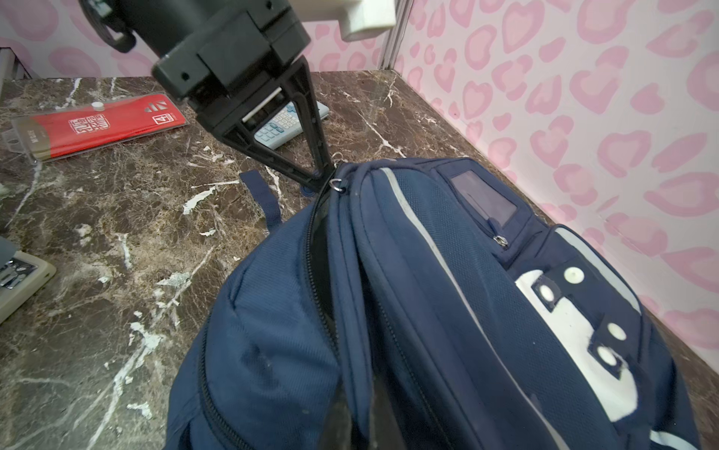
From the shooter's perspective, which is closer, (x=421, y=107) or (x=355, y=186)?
(x=355, y=186)

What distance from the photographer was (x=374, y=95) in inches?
22.52

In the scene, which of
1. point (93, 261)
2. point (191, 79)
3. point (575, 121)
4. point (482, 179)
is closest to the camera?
point (191, 79)

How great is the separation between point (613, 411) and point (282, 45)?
332mm

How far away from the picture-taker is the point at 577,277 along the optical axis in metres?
0.268

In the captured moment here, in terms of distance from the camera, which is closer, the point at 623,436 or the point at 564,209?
the point at 623,436

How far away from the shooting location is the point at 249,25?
0.110 meters

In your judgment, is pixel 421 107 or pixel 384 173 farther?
pixel 421 107

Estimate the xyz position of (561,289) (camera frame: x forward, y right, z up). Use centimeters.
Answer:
(25.9, 21.1, -6.1)

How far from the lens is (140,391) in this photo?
19.9 centimetres

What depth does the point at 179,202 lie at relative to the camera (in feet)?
0.994

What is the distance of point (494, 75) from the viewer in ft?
1.669

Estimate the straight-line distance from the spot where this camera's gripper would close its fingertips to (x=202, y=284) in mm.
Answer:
224

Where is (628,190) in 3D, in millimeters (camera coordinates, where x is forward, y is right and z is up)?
(391, 422, 52)

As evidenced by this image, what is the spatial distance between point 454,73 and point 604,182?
35.9 cm

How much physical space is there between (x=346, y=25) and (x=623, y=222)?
0.513m

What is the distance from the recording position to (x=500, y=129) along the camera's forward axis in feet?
1.717

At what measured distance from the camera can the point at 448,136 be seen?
0.543 metres

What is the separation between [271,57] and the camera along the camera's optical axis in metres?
0.126

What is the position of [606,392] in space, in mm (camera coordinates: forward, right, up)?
(205, 204, -127)

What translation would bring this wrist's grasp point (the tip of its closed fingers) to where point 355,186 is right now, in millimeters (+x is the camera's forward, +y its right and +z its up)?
(54, 0, 72)

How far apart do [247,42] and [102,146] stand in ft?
1.158

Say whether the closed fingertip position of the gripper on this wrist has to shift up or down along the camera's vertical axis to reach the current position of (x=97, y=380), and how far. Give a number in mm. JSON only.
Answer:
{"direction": "down", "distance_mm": 63}

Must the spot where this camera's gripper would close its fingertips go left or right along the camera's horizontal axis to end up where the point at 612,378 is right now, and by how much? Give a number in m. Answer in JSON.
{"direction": "right", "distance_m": 0.219}

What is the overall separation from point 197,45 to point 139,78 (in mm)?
463

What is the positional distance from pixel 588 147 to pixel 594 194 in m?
0.073

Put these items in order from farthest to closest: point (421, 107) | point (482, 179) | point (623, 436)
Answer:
point (421, 107) → point (482, 179) → point (623, 436)
